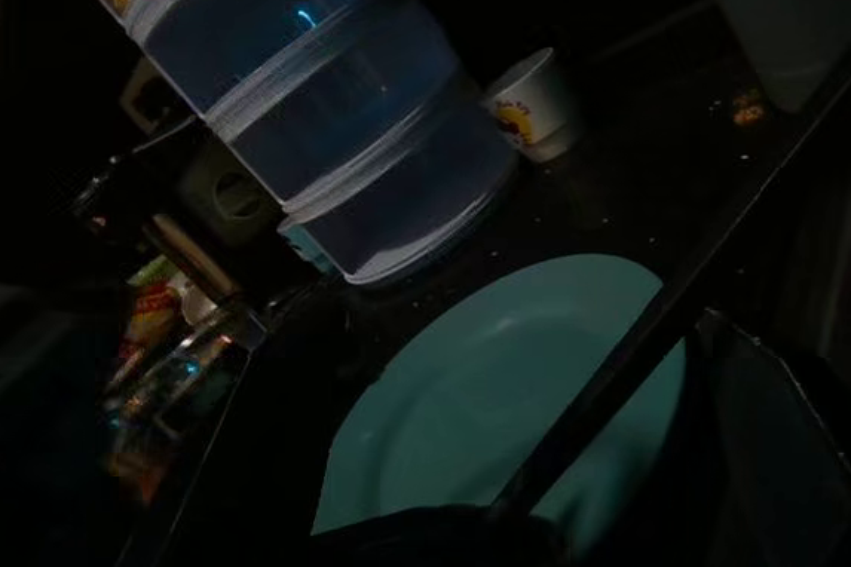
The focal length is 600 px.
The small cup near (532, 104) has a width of 2.8 inches.
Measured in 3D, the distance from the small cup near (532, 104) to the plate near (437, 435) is 12.8 inches.
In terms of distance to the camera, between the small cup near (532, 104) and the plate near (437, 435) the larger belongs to the small cup.
